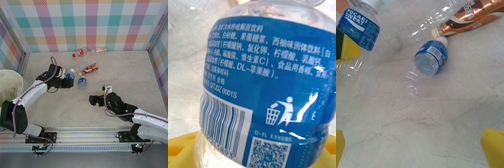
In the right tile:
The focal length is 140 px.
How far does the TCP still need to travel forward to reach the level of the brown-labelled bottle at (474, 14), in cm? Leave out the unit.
25.6
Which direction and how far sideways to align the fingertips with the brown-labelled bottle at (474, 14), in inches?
right 5.3
